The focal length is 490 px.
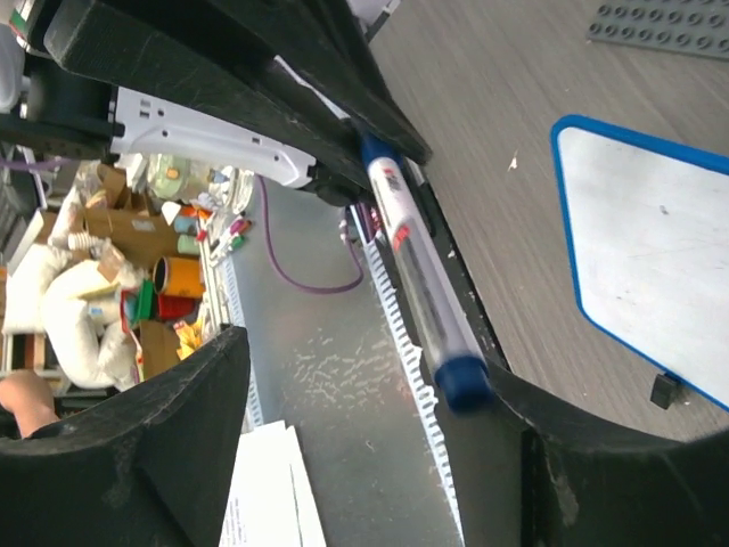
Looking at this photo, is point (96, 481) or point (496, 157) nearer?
point (96, 481)

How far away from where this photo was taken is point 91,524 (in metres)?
0.06

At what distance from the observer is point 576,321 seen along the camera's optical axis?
44.7 cm

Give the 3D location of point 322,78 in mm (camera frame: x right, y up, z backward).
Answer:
(-13, 63, -158)

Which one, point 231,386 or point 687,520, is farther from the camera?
point 231,386

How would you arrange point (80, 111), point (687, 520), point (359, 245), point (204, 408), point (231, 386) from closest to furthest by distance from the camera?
point (687, 520)
point (204, 408)
point (231, 386)
point (80, 111)
point (359, 245)

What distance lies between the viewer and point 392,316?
618 mm

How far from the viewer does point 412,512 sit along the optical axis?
0.56 metres

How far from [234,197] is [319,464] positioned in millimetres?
504

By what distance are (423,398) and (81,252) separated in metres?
2.99

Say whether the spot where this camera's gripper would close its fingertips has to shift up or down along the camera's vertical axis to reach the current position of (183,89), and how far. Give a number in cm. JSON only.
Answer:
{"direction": "up", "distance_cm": 7.7}

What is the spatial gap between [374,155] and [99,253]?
120.66 inches

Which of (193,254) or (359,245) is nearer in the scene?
(359,245)

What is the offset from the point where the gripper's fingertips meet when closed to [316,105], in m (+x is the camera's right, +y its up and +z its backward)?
(-0.011, 0.080, -0.028)

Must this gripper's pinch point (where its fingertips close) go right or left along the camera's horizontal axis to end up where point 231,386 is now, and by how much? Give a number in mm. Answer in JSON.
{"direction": "left", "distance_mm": 26}

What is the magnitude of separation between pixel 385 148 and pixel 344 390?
0.54 meters

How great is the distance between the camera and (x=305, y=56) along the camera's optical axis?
0.15 meters

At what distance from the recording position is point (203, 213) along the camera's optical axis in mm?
1088

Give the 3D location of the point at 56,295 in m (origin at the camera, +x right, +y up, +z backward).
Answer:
(-1.869, -0.135, -2.920)

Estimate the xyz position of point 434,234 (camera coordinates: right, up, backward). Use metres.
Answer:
(0.082, 0.046, -0.583)

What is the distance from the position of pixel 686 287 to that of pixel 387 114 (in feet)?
0.73

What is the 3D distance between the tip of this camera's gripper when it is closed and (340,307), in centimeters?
55.2

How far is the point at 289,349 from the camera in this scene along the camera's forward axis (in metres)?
0.79

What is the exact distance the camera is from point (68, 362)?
9.196 ft

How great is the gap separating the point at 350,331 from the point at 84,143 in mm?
391

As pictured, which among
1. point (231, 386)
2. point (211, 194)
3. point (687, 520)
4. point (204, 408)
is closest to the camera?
point (687, 520)

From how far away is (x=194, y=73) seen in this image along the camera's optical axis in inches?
5.82
